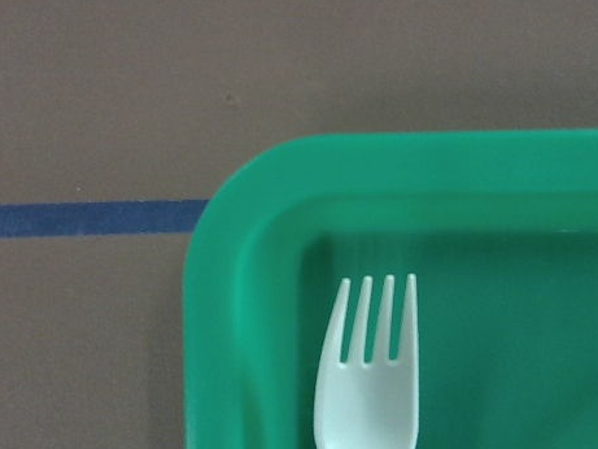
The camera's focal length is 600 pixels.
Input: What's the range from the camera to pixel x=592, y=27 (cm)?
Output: 16.4 cm
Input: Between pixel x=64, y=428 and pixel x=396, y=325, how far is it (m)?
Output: 0.107 m
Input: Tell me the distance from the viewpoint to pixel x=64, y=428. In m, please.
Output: 0.187 m
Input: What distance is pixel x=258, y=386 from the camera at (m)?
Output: 0.158 m
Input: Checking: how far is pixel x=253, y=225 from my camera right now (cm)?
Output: 14.4 cm
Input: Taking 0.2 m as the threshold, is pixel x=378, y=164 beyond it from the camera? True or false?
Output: False
